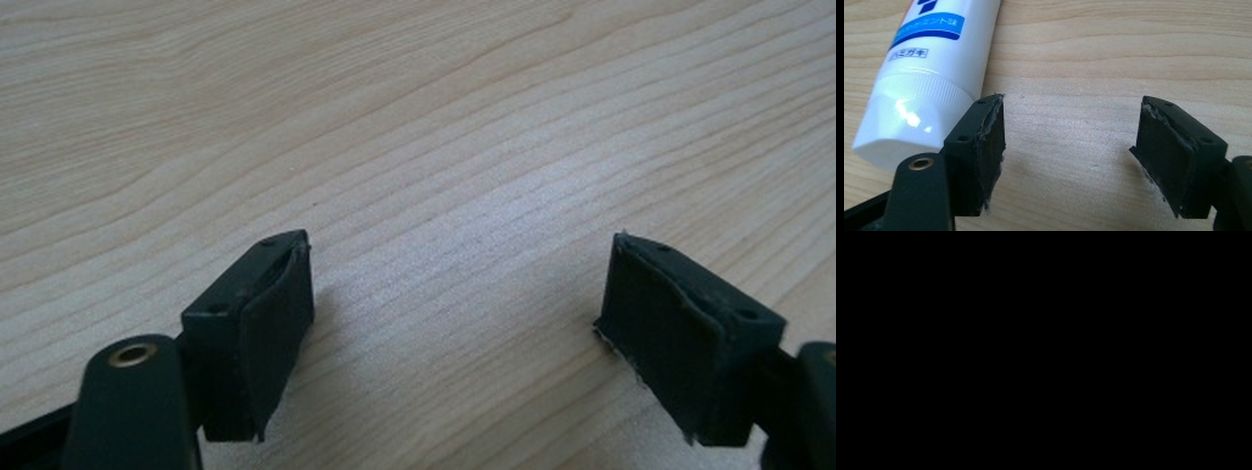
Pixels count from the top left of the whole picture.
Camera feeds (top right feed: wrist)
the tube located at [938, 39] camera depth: 10 cm.
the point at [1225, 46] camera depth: 14 cm.
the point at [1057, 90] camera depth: 13 cm.
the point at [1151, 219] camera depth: 10 cm.
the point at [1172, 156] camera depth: 8 cm.
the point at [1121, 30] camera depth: 15 cm.
